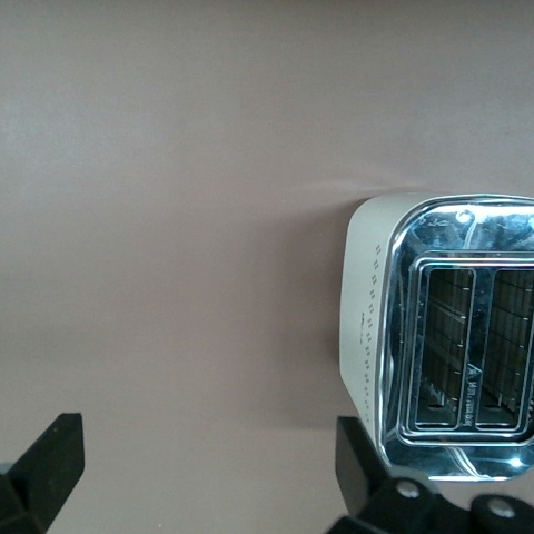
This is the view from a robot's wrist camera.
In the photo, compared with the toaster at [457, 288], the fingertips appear lower.
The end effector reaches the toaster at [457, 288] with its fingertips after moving 191mm right, 21mm up and 192mm forward.
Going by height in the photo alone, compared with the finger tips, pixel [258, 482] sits lower.
